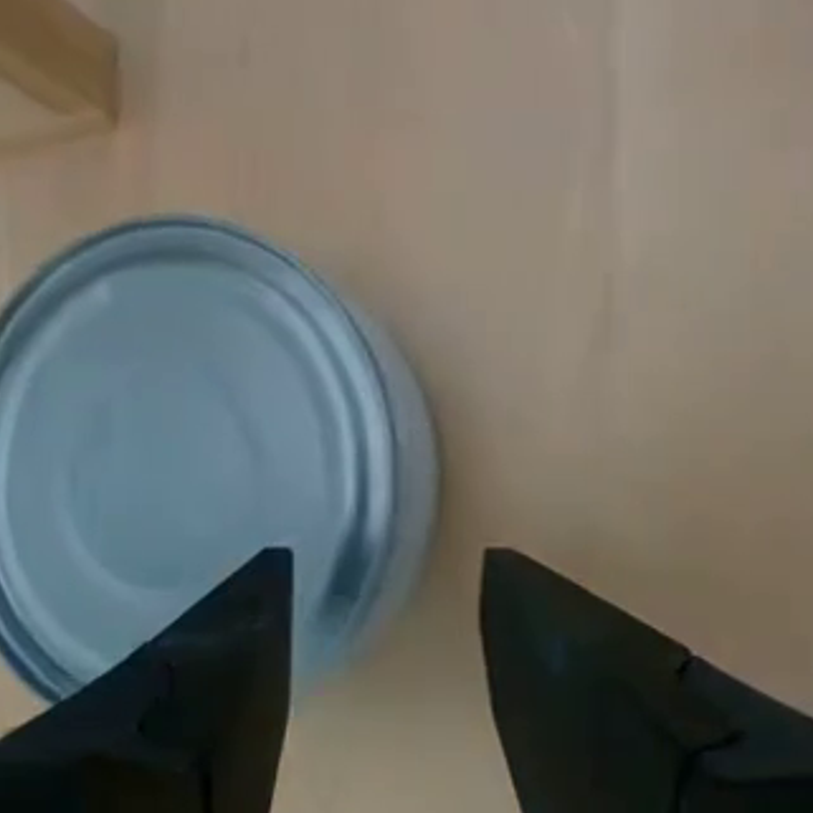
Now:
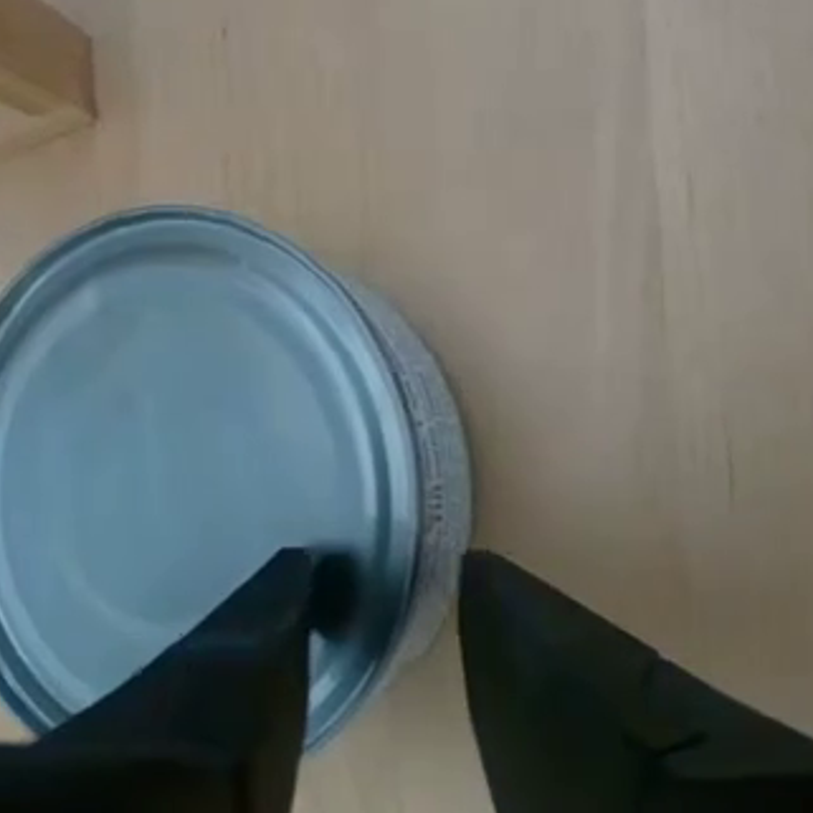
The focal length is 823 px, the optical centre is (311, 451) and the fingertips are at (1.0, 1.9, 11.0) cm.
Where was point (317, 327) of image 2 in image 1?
[315, 335]
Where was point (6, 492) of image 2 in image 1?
[13, 464]
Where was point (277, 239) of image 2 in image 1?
[286, 255]
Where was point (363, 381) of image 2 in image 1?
[353, 389]
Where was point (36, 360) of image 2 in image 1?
[51, 343]
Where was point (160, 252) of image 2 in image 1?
[174, 255]
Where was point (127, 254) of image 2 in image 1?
[144, 254]
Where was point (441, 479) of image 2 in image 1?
[414, 481]
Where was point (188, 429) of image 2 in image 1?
[188, 417]
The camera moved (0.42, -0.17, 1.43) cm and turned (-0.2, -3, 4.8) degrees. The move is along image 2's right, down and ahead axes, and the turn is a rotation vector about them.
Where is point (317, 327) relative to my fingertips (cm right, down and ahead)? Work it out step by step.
In image 1: (315, 335)
Lens distortion: small
With the camera's turn undone = (315, 335) rotated by (0.2, 3, -4.8) degrees = (348, 330)
Shift in x = 348 - 317 = 31 px
Pixels from centre = 348 - 311 = 37 px
Depth = (focal length × move right - pixels from centre × move ahead) / shift = (823 × 0.42 - 37 × 1.43) / 31 = (345.66 - 52.91) / 31 = 292.75 / 31 = 9.4 cm
Right of the camera = (x - centre x) × depth / focal length = (317 - 311) × 9.4 / 823 = 0.1 cm
Down from the camera = (y - centre y) × depth / focal length = (327 - 451) × 9.4 / 823 = -1.4 cm
Offset = (right, down, depth) - fingertips = (0.1, -1.4, 9.4) - (1.0, 1.9, 11.0) = (-0.9, -3.3, -1.6) cm
Would closing now pinch that exact spot? no
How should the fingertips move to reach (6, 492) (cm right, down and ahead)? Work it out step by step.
In image 1: (13, 464)
Lens distortion: small
With the camera's turn undone = (13, 464) rotated by (0.2, 3, -4.8) degrees = (63, 484)
Shift in x = 63 - 6 = 57 px
Pixels from centre = 63 - 311 = -248 px
Depth = (focal length × move right - pixels from centre × move ahead) / shift = (823 × 0.42 - (-248) × 1.43) / 57 = (345.66 - (-354.64)) / 57 = 700.3 / 57 = 12.3 cm
Right of the camera = (x - centre x) × depth / focal length = (6 - 311) × 12.3 / 823 = -4.6 cm
Down from the camera = (y - centre y) × depth / focal length = (492 - 451) × 12.3 / 823 = 0.6 cm
Offset = (right, down, depth) - fingertips = (-4.6, 0.6, 12.3) - (1.0, 1.9, 11.0) = (-5.6, -1.3, 1.3) cm
Would closing now pinch that exact spot? no
